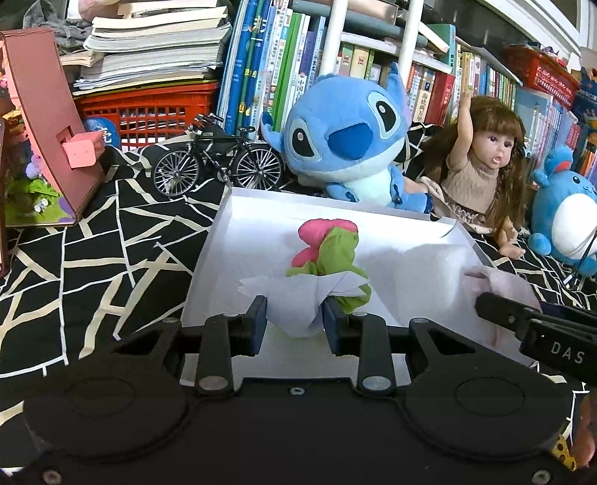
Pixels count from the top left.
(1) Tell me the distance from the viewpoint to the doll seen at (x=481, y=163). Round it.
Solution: 34 cm
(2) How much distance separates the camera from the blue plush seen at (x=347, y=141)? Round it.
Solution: 27 cm
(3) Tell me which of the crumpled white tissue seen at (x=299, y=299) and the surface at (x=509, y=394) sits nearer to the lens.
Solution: The surface at (x=509, y=394)
